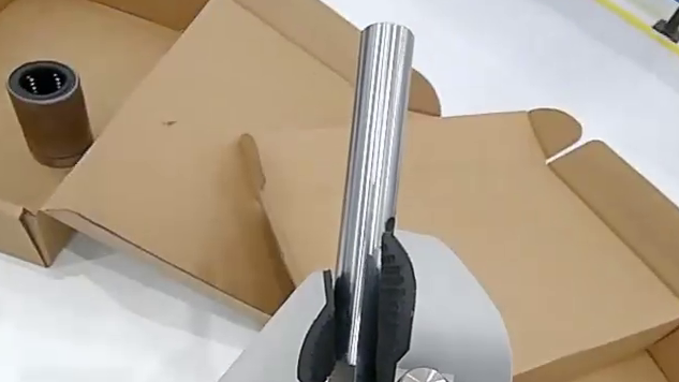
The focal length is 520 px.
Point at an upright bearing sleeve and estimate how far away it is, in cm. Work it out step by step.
Pixel: (52, 117)
Opposite edges: (21, 124), (85, 100)
Size in the image = sqrt((85 - 21)^2 + (124 - 100)^2) = 68 px
Physical size ≈ 4.9 cm
Depth = focal length * physical size / size in the image = 520 * 4.9 / 68 = 37.5 cm
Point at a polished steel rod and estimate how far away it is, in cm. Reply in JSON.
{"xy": [381, 140], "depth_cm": 13.0}
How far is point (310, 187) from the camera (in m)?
0.408
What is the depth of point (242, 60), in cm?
47.4
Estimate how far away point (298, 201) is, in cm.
39.8
